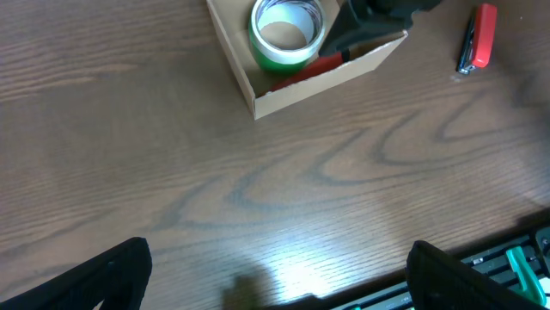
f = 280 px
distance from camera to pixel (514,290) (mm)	369
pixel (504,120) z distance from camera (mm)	412
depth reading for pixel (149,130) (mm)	383
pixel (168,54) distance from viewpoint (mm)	396
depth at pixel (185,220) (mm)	371
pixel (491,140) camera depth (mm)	407
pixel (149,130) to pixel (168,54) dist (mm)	112
